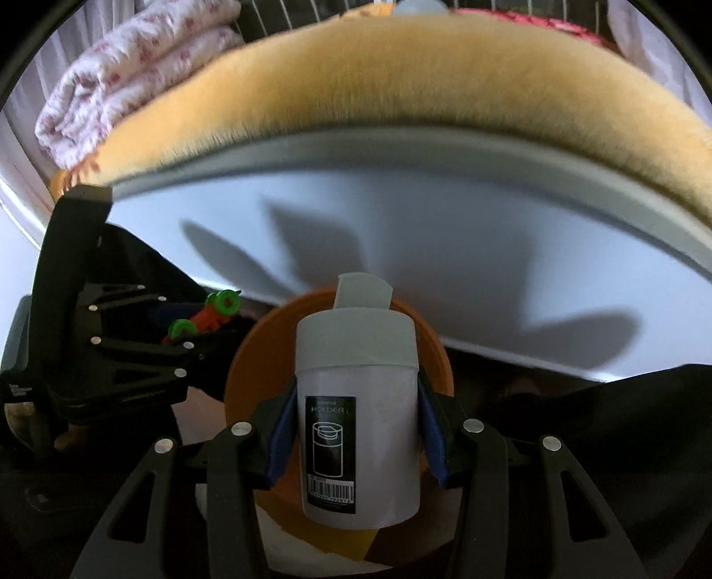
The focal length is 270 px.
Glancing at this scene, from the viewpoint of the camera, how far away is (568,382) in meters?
0.381

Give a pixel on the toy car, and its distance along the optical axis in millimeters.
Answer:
(207, 318), 185 millimeters

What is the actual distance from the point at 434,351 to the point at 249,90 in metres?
0.257

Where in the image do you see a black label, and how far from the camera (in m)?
(330, 454), 0.087 m

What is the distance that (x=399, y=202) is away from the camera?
8.06 inches

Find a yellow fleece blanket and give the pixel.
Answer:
(401, 75)

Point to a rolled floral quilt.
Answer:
(133, 75)

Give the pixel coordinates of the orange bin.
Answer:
(258,356)

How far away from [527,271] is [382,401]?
204 mm

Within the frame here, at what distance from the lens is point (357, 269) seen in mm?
322

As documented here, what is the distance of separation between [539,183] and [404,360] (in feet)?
0.420

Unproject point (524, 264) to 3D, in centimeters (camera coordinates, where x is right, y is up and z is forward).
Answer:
(14.7, 4.0, 21.0)

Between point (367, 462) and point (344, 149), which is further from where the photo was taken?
point (344, 149)

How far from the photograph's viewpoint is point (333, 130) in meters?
0.139

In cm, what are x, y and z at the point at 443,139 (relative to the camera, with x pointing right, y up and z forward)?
(4.6, 9.2, 12.3)

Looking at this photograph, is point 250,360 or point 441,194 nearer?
point 441,194

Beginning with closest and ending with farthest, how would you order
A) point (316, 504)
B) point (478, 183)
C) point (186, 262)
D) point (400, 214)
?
point (316, 504), point (478, 183), point (400, 214), point (186, 262)

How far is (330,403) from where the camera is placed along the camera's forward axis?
3.60 inches

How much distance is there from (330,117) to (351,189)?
8.4 cm

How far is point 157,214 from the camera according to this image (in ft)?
1.128

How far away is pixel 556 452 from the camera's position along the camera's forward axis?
0.193ft

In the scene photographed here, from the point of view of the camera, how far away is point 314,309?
0.324m
